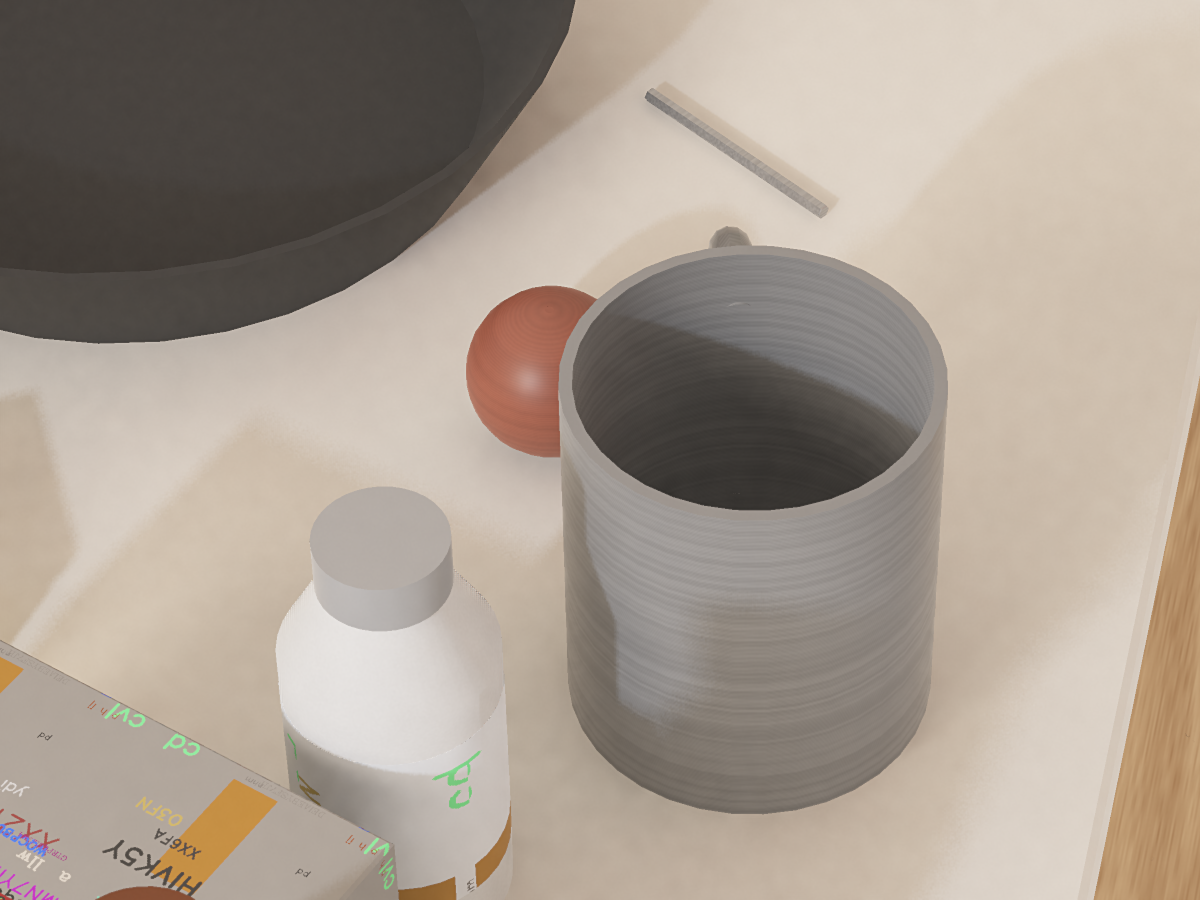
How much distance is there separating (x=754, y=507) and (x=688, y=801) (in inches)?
3.30

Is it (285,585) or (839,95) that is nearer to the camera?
(285,585)

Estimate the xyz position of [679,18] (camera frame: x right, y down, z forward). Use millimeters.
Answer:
(22, -120, 1192)

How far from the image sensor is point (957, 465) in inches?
42.13

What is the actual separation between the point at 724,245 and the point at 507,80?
0.164 metres

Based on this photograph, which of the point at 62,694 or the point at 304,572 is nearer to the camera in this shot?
the point at 62,694

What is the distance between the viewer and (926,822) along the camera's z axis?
0.991 meters

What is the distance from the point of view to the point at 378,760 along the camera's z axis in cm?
91.8

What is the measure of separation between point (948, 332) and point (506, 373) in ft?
0.416

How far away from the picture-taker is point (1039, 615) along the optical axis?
1.035 meters

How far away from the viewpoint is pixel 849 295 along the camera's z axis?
3.212 ft

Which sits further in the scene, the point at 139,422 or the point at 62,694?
the point at 139,422

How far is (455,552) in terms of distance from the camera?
1.052 meters

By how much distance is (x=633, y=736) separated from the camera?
38.92 inches

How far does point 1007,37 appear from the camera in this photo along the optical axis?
46.62 inches

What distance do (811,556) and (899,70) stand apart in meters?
0.277

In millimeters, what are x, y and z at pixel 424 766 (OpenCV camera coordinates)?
(-38, 68, 921)
